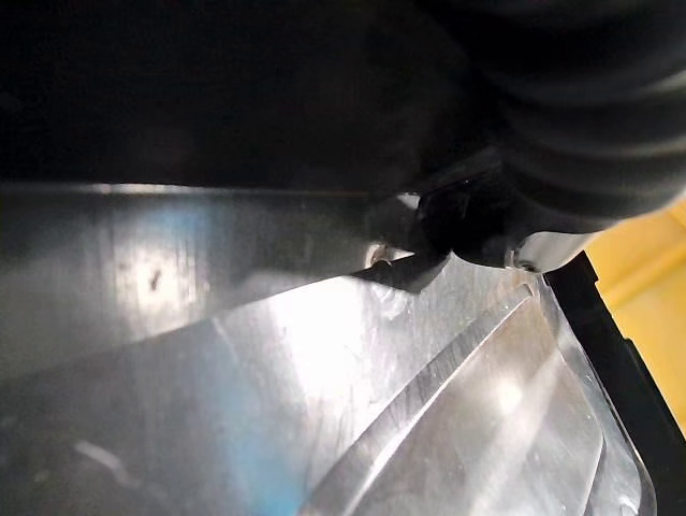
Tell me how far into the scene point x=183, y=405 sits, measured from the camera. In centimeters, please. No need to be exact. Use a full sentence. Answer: Seen from the camera, point x=183, y=405 lies at a depth of 8 cm.
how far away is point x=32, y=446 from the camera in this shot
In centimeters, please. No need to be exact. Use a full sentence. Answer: From the lens, point x=32, y=446 is about 6 cm away.
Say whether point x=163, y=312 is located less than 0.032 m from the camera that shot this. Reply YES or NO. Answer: NO.
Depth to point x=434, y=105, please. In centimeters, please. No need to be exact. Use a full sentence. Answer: The distance from the camera to point x=434, y=105 is 7 cm.
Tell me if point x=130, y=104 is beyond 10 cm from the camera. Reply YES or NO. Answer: NO.
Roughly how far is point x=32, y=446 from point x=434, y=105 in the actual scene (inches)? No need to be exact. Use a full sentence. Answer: The segment joining point x=32, y=446 and point x=434, y=105 has a length of 4 in.
